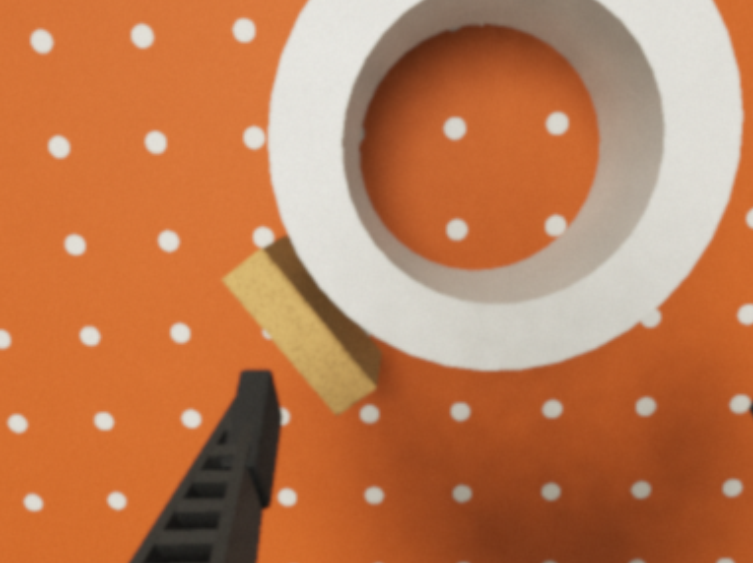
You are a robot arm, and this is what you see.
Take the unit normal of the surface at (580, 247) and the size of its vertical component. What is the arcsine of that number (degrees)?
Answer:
0
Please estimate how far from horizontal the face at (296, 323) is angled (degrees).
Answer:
0
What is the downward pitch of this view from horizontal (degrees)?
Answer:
78
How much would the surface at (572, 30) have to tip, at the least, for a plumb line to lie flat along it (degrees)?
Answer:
0
